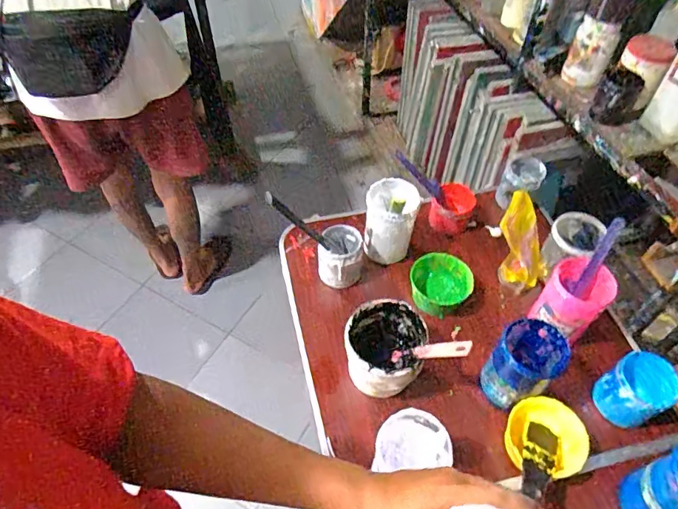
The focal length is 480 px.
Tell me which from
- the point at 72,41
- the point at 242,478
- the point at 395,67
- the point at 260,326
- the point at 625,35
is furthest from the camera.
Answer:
the point at 395,67

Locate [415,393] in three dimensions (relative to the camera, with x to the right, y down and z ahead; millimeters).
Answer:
(134, 247, 842)

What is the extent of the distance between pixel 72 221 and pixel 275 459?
1658mm

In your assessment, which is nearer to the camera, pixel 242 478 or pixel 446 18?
pixel 242 478

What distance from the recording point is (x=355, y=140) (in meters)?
2.195

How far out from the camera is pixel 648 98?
1.067 meters

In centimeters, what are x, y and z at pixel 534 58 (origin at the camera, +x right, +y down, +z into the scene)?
(55.0, -55.1, 133.7)

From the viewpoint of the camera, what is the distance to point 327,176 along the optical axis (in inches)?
89.91

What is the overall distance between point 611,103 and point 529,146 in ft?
0.790

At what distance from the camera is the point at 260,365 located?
1.465 meters

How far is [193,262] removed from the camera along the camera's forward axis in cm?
173.2

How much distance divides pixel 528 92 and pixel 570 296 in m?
0.838

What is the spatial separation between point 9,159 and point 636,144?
210.7 cm

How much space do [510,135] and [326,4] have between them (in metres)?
1.449

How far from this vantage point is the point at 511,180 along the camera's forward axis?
1.016 m

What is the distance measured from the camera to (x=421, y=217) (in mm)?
1007

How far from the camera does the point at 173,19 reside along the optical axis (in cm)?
114.1

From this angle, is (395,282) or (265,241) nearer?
(395,282)

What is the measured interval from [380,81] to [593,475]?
6.274 feet

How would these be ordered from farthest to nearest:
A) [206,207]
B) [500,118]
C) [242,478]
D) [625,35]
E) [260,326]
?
[206,207]
[260,326]
[500,118]
[625,35]
[242,478]

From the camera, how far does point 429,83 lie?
174.4 centimetres

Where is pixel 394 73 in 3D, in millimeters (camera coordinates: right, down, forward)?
(258, -843, 2222)

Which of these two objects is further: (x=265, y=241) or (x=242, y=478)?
(x=265, y=241)
